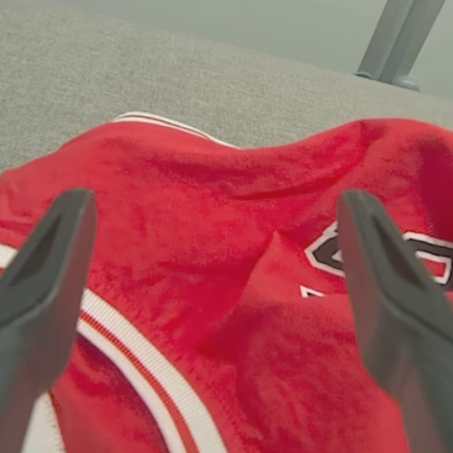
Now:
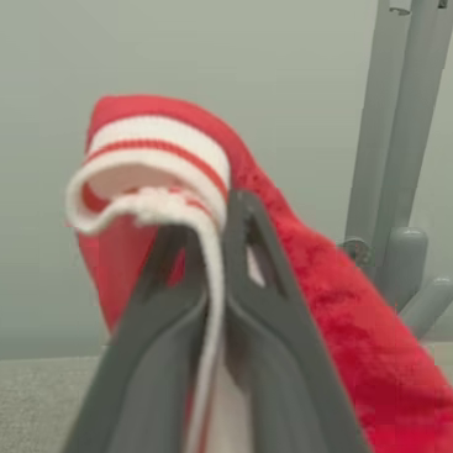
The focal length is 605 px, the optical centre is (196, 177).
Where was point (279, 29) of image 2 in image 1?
out of view
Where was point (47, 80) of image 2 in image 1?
out of view
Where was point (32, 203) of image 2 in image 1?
out of view
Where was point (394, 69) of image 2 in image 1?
out of view
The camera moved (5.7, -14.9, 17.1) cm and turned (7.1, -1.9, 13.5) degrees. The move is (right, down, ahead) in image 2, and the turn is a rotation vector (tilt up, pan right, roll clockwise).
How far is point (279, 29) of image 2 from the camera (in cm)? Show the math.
Same point in image 1: out of view, so can't triangulate
Estimated depth ≈ 51.0 cm
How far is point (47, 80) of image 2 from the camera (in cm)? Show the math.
Same point in image 1: out of view, so can't triangulate
Estimated depth ≈ 52.2 cm
